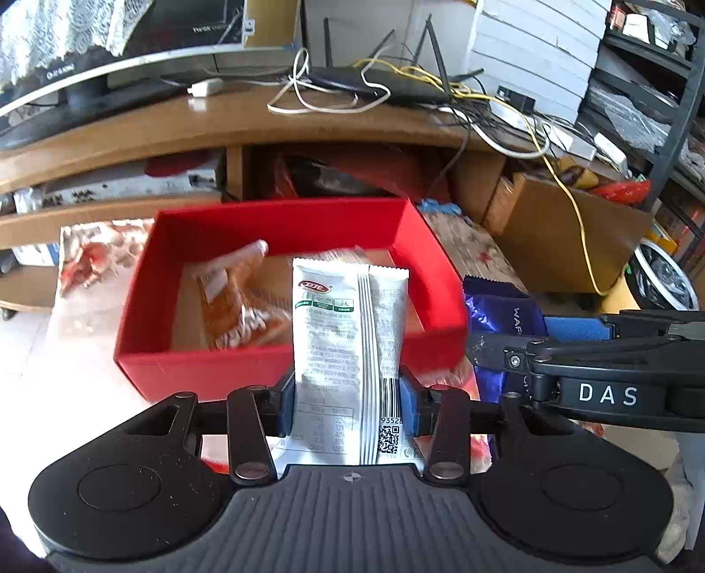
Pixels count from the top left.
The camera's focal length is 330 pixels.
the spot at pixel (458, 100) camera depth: 48 cm.
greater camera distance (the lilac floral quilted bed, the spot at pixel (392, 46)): Lilac floral quilted bed not found.
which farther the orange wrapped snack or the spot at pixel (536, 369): The orange wrapped snack.
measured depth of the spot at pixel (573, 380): 10 cm.
